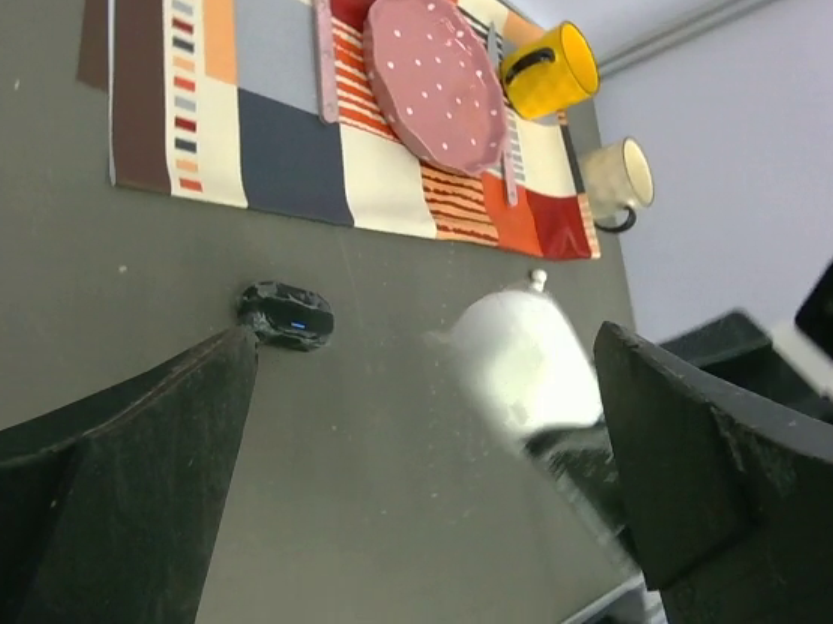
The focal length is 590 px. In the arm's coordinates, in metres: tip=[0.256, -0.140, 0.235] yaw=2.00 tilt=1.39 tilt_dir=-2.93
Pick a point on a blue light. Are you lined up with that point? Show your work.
Blue light: at (294, 324)
Where the gripper would land, going straight down: (84, 427)
Offset right in the picture ≈ 0.097 m
Offset up in the picture ≈ 0.070 m
Picture right, in the arm's axes = (cos(yaw), sin(yaw)) = (cos(2.00), sin(2.00)) = (-0.416, 0.909)
Picture up, in the arm's axes = (-sin(yaw), cos(yaw)) = (-0.909, -0.416)
Move = offset right × picture right + offset up × picture up = 0.097 × (-0.416, 0.909) + 0.070 × (-0.909, -0.416) = (-0.104, 0.059) m
Goal = tip + move = (0.256, -0.140) + (-0.104, 0.059) = (0.152, -0.081) m
Length of the move = √((-0.104)² + 0.059²) = 0.120 m
Lined up (within 0.02 m)? 0.120 ≥ 0.02, so no
